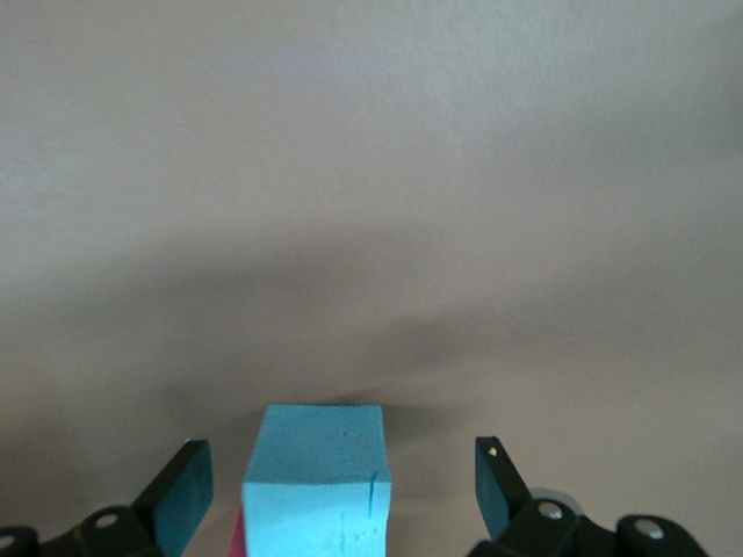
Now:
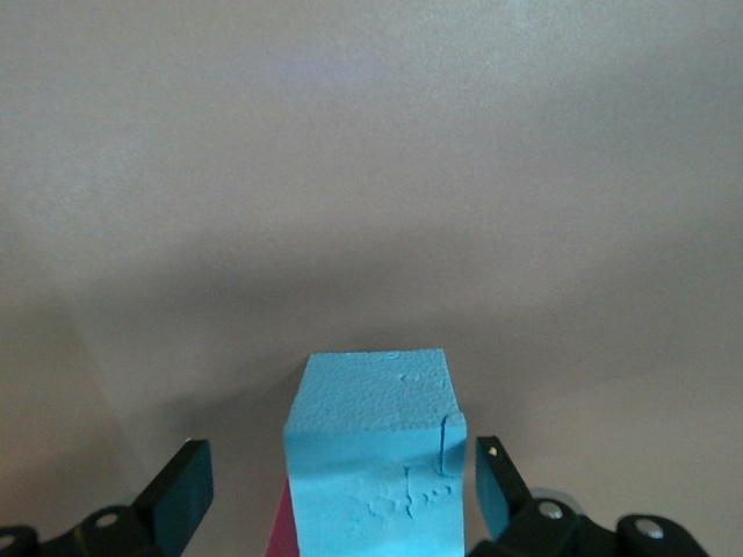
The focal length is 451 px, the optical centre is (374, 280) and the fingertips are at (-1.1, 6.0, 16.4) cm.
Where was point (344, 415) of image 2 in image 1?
[295, 467]
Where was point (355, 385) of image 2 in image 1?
[305, 439]
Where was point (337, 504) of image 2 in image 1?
[283, 541]
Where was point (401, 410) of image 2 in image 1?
[340, 464]
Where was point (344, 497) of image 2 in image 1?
[290, 536]
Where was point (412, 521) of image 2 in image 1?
[344, 555]
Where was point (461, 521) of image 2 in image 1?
[383, 554]
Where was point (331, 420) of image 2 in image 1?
[283, 471]
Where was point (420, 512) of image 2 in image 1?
[351, 547]
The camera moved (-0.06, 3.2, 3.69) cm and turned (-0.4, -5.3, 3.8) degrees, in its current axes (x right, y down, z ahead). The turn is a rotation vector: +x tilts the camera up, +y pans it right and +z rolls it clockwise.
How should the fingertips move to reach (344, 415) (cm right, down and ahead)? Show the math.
In image 1: (295, 467)
Lens distortion: small
With the camera's turn undone = (295, 467) rotated by (0.4, 5.3, -3.8) degrees = (350, 465)
Shift in y = 465 - 415 = 50 px
Pixels from centre = 465 - 280 = 185 px
Depth = (focal length * move down - pixels from centre * move ahead) / shift = (451 * 3.2 - 185 * 3.69) / 50 = (1443.2 - 682.65) / 50 = 760.55 / 50 = 15.2 cm
Right of the camera = (x - centre x) * depth / focal length = (344 - 374) * 15.2 / 451 = -1.0 cm
Down from the camera = (y - centre y) * depth / focal length = (415 - 280) * 15.2 / 451 = 4.5 cm
Offset = (right, down, depth) - fingertips = (-1.0, 4.5, 15.2) - (-1.1, 6.0, 16.4) = (0.1, -1.5, -1.2) cm
Between the fingers? maybe
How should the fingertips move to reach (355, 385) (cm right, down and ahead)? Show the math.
In image 1: (305, 439)
Lens distortion: small
With the camera's turn undone = (305, 439) rotated by (0.4, 5.3, -3.8) degrees = (358, 437)
Shift in y = 437 - 385 = 52 px
Pixels from centre = 437 - 280 = 157 px
Depth = (focal length * move down - pixels from centre * move ahead) / shift = (451 * 3.2 - 157 * 3.69) / 52 = (1443.2 - 579.33) / 52 = 863.87 / 52 = 16.6 cm
Right of the camera = (x - centre x) * depth / focal length = (355 - 374) * 16.6 / 451 = -0.7 cm
Down from the camera = (y - centre y) * depth / focal length = (385 - 280) * 16.6 / 451 = 3.9 cm
Offset = (right, down, depth) - fingertips = (-0.7, 3.9, 16.6) - (-1.1, 6.0, 16.4) = (0.4, -2.1, 0.2) cm
Between the fingers? no
